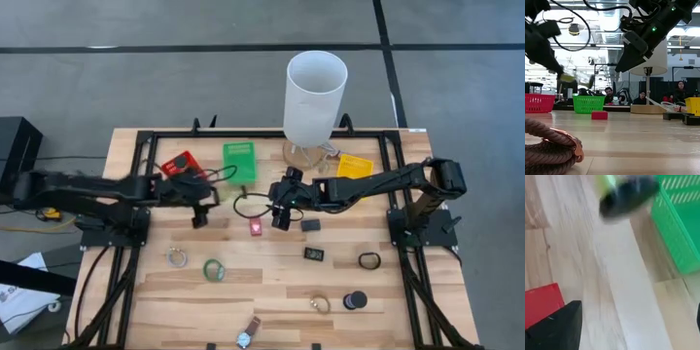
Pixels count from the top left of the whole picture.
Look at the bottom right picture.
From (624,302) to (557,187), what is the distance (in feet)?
0.52

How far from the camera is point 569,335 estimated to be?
8.6 cm

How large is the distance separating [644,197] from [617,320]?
0.409 feet

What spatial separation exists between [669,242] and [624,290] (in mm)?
73

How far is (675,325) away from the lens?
239mm

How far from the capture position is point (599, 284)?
0.803 ft

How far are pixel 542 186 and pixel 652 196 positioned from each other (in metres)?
0.17

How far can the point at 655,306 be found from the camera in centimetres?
24.5

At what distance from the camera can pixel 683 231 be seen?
224mm

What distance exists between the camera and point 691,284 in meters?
0.26

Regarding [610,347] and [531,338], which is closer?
[531,338]

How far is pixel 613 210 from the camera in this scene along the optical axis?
15.4cm

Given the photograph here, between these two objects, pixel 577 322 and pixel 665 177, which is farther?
pixel 665 177

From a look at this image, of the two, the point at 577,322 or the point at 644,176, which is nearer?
the point at 577,322

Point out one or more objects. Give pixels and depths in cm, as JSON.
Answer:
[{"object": "red block", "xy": [525, 310], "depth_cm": 20.5}]

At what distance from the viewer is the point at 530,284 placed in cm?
23.2

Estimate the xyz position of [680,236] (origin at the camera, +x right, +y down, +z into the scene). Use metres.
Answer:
(0.066, -0.025, 0.232)

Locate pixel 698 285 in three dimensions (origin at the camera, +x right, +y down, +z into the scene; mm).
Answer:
(96, 26, 265)
